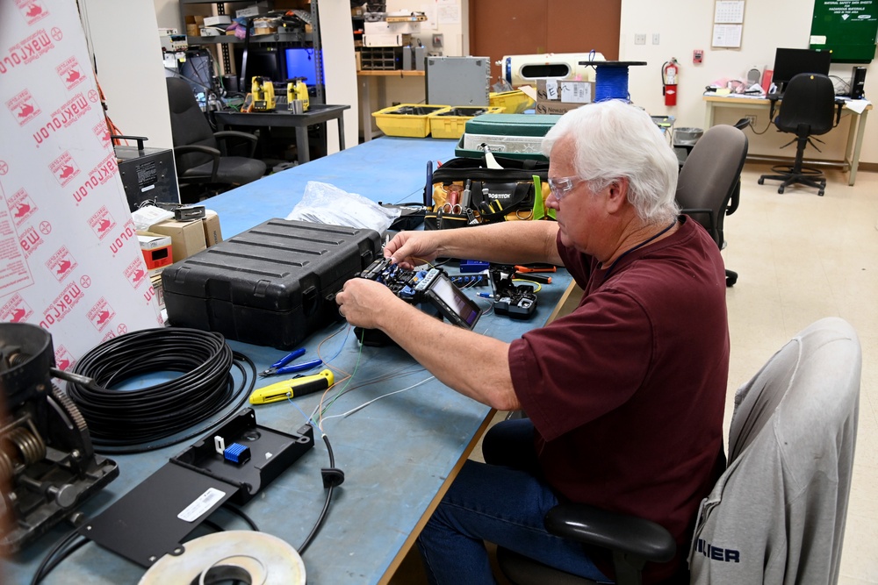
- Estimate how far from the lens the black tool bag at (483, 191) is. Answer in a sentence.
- The range from the camera to the black tool bag at (483, 191) is 250.6 centimetres.
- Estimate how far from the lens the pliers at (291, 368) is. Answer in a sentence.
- The range from the camera to the pliers at (291, 368) is 192.1 centimetres.
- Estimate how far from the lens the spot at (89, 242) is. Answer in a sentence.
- The range from the camera to the spot at (89, 242) is 190.3 centimetres.
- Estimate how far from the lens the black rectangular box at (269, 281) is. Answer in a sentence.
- The range from the camera to the black rectangular box at (269, 281) is 194.7 centimetres.
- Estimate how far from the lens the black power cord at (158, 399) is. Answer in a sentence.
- The range from the camera to the black power cord at (158, 399) is 171.7 centimetres.
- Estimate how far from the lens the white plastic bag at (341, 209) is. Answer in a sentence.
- The range from the camera to the white plastic bag at (341, 209) is 264.1 centimetres.
